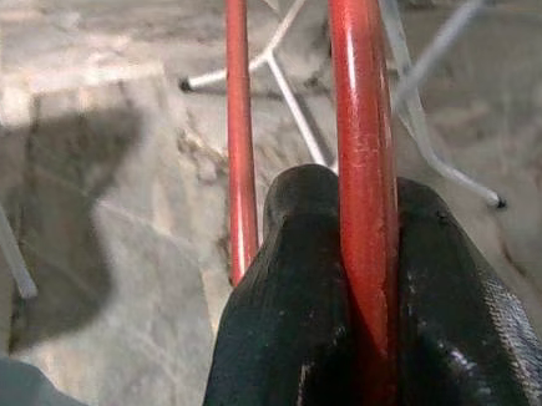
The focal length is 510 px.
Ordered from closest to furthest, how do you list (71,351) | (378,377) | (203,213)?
(378,377), (71,351), (203,213)

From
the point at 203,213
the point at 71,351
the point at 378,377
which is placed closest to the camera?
the point at 378,377

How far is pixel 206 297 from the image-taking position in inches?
36.05

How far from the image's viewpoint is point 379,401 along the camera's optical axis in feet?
0.205

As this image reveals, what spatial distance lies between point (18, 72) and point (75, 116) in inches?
8.74

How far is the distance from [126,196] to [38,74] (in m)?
0.459

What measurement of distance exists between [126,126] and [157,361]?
54.6 cm

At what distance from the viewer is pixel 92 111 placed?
1.181 m

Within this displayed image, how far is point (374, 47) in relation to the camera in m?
0.069

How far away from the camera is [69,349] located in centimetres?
85.5

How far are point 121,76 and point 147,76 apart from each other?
62 mm

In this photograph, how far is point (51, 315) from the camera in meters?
0.887

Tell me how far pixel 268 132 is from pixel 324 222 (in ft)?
3.646

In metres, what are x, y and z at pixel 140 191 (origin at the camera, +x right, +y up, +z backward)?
(-0.261, 0.025, -1.048)

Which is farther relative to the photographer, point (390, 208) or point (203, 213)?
point (203, 213)

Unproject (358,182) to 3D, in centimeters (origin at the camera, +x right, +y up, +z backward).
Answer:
(1.1, 0.3, -6.5)

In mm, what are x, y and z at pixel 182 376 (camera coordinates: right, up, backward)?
(-137, -272, -834)

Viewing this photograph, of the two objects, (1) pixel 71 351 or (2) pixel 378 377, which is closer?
(2) pixel 378 377

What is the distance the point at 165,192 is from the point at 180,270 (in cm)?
18.6

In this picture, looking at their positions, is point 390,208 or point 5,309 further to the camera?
point 5,309

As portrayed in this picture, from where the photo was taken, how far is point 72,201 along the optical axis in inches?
40.31

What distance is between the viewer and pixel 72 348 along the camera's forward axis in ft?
2.809

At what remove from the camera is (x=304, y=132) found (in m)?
0.969
